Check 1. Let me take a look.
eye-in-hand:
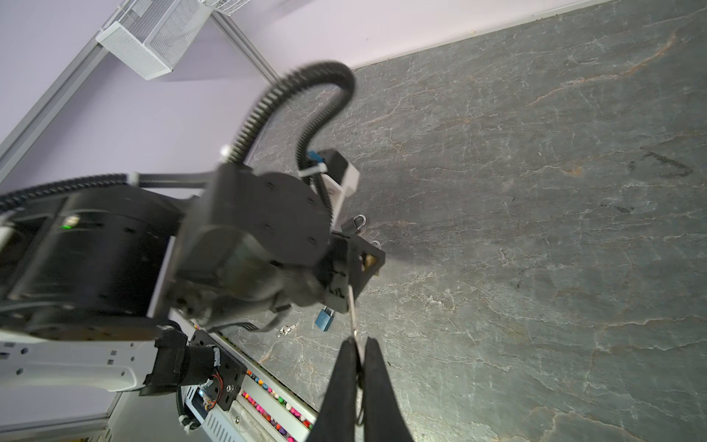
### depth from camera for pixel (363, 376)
Maybe 73 mm.

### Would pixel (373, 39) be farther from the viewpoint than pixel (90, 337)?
yes

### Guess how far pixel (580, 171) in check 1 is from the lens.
Looks like 324 mm.

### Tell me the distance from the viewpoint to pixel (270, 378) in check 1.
Pixel (270, 378) in check 1 sits about 436 mm away.

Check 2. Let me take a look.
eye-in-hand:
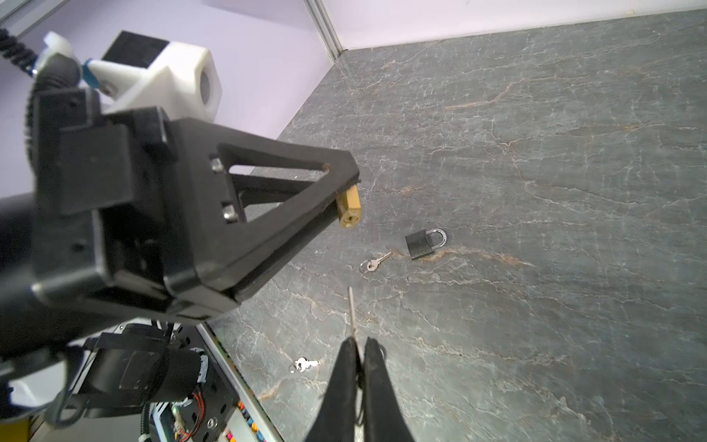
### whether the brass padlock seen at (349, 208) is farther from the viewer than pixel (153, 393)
no

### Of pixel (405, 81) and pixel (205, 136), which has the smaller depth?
pixel (205, 136)

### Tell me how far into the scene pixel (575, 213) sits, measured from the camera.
Pixel (575, 213) sits about 275 mm away.

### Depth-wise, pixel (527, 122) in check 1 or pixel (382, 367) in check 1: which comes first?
Pixel (382, 367) in check 1 is nearer.

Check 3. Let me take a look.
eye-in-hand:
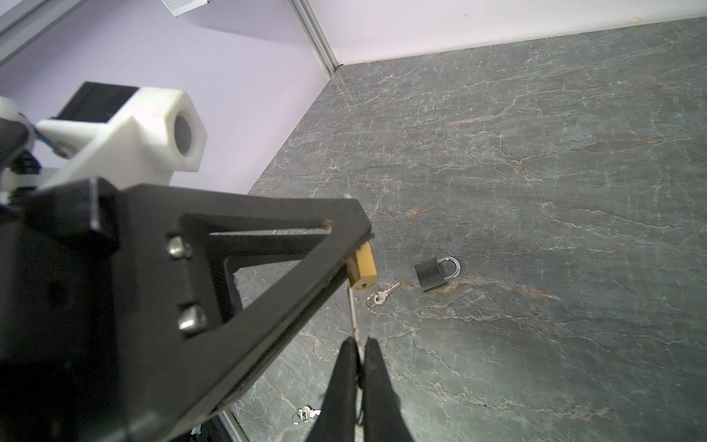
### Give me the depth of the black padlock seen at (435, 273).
Depth: 294 mm.

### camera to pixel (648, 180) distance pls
I'd say 258 mm.

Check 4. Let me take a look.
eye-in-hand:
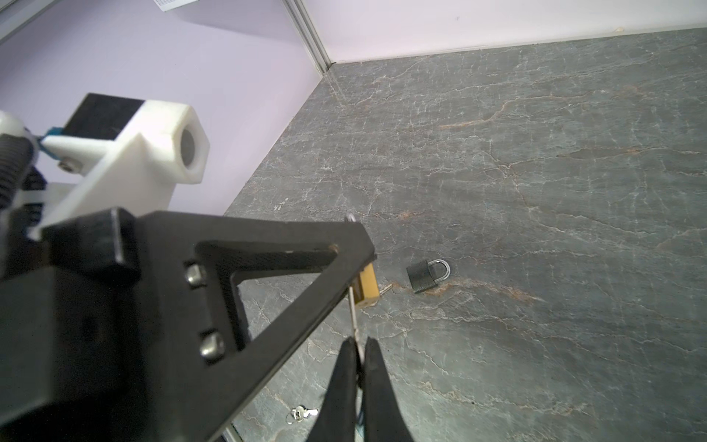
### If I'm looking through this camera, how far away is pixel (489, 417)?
Its depth is about 229 mm.

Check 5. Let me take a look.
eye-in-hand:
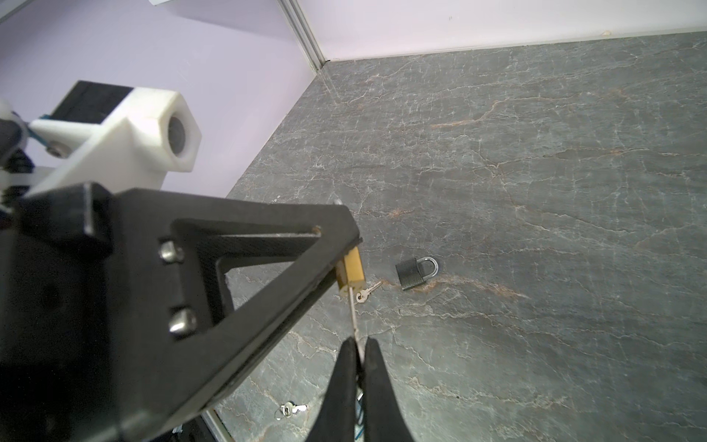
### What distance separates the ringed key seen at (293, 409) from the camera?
About 298 mm.

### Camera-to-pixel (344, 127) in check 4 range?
Its depth is about 543 mm.

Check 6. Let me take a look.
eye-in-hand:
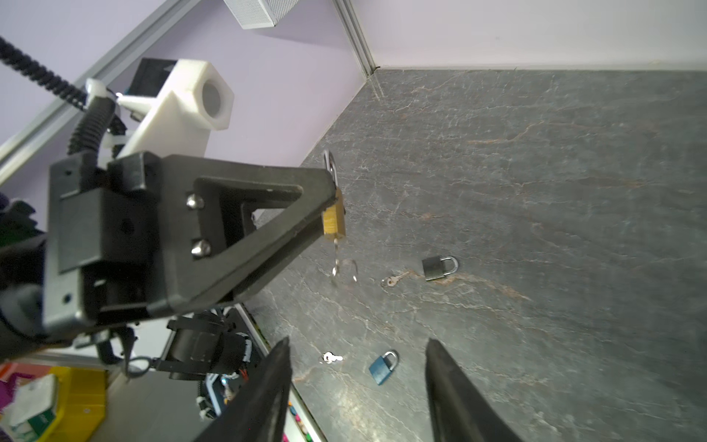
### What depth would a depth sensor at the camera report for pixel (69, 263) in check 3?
I'd say 61 mm.

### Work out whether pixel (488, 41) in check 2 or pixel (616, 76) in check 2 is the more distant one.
Looks like pixel (488, 41) in check 2.

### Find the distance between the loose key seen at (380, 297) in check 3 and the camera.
Its depth is about 323 mm.

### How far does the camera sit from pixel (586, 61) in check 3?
It's roughly 362 mm from the lens.

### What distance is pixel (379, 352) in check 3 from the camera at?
Approximately 80 mm.

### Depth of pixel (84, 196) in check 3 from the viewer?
Estimated at 66 mm.

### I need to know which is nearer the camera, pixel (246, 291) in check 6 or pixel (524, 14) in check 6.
Pixel (246, 291) in check 6, by the look of it.

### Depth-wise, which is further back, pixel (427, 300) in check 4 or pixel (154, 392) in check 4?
Pixel (427, 300) in check 4, it's more distant.

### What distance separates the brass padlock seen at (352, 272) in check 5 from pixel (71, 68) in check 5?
I'd say 596 mm.

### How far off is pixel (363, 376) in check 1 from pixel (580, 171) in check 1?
My estimate is 396 mm.

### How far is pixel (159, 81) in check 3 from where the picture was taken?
Pixel (159, 81) in check 3 sits about 474 mm away.

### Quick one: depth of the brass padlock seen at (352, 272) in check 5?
I'd say 99 mm.

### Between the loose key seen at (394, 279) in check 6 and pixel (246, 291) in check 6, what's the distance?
305 mm

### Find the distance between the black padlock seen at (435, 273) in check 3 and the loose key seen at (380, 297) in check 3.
Close to 77 mm.

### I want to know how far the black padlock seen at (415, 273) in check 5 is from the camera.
Approximately 306 mm.

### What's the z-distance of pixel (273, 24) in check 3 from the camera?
Looks like 619 mm.

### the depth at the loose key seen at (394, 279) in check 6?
410 mm from the camera.

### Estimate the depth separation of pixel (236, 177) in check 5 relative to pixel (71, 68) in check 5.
Pixel (236, 177) in check 5 is 245 mm farther back.

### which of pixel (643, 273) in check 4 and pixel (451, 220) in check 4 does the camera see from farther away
Pixel (451, 220) in check 4, by depth.

